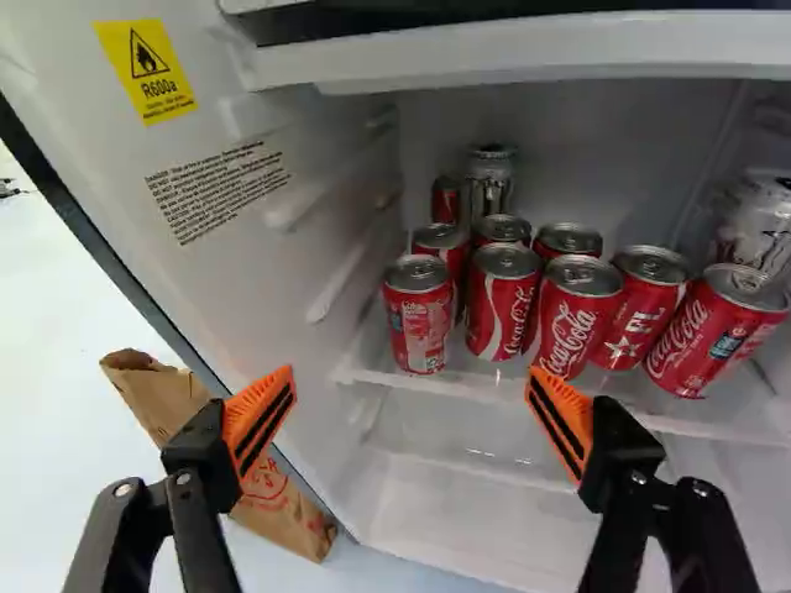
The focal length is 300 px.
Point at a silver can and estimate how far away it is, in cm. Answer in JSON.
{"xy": [490, 167], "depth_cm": 30.5}
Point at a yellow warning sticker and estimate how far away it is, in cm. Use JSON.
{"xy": [139, 48], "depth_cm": 10.5}
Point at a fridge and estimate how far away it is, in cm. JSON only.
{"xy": [312, 117], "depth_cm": 20.8}
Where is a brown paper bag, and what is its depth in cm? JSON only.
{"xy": [163, 394], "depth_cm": 43.9}
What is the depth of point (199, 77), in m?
0.13
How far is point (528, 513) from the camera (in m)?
0.51
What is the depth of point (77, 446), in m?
0.66
